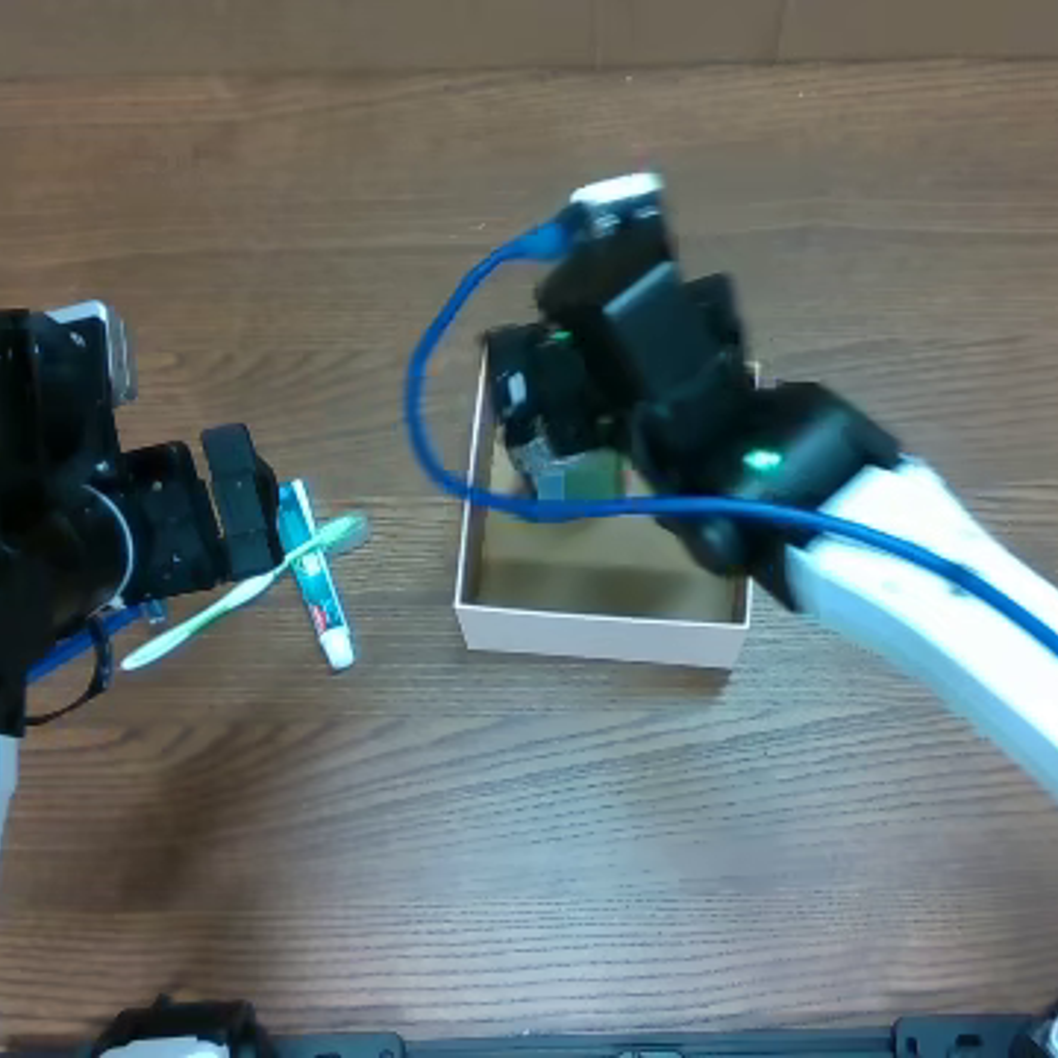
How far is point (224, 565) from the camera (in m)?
0.583
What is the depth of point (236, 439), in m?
0.591
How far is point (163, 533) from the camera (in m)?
0.575
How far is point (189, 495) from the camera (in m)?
0.570
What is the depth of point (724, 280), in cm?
70.3
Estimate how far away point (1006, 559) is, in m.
0.489
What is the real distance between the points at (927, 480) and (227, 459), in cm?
30.0
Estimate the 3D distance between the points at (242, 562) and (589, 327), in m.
0.186
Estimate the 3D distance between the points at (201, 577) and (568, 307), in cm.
19.5
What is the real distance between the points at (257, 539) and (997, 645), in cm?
31.5
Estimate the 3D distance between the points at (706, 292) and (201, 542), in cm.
29.2
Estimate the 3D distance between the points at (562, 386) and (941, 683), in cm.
26.0
